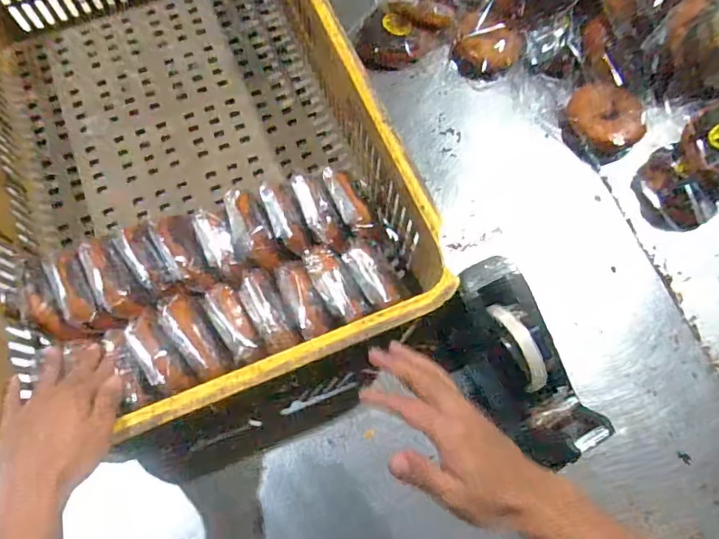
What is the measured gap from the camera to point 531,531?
338 mm

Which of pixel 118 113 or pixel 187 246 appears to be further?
pixel 118 113

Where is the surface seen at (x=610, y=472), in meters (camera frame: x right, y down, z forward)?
(0.263, 0.212, 0.534)

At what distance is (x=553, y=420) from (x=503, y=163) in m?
0.329

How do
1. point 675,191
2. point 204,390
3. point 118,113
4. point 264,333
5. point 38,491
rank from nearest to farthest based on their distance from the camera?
1. point 38,491
2. point 204,390
3. point 264,333
4. point 675,191
5. point 118,113

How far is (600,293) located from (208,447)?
47.2 cm

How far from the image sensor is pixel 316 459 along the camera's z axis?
0.534m

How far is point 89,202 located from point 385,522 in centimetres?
50.7

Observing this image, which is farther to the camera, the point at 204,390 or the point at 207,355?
the point at 207,355

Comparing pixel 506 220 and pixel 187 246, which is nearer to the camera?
pixel 187 246

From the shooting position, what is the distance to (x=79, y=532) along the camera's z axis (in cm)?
48.4

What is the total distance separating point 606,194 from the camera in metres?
0.649

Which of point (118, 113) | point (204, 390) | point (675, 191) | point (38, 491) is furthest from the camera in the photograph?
point (118, 113)

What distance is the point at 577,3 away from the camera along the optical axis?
663 mm

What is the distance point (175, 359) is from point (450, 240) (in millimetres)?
334

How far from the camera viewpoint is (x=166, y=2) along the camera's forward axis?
2.384ft

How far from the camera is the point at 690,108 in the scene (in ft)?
2.026

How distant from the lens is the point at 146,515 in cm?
50.5

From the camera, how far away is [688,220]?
0.602m

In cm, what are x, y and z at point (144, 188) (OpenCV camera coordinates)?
(-26.7, -10.1, 63.5)

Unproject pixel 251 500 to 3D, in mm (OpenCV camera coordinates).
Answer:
(-110, 234, 516)

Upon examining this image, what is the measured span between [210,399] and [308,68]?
0.466m

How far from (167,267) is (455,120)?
40.5cm
